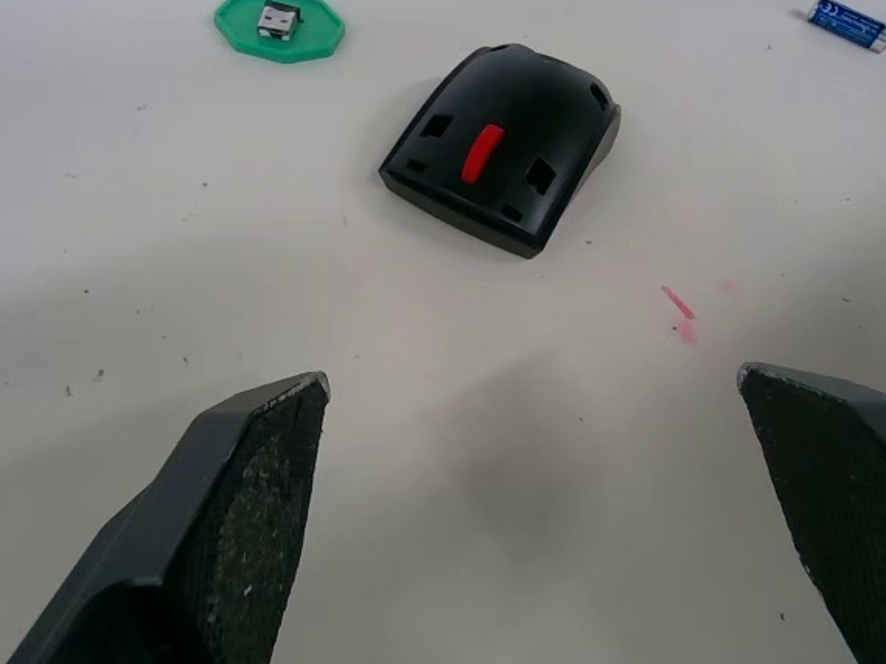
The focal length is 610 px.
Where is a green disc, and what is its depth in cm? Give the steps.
Location: (316, 39)
Opposite edges: (216, 25), (344, 25)
Apparent size = 344 - 216 = 128 px
Physical size ~ 4.8 cm
Distance = focal length * physical size / apparent size = 610 * 4.8 / 128 = 22.9 cm
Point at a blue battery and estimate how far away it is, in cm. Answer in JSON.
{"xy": [827, 13], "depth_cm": 33.4}
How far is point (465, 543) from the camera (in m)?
0.130
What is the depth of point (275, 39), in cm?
22.5
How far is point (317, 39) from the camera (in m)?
0.233
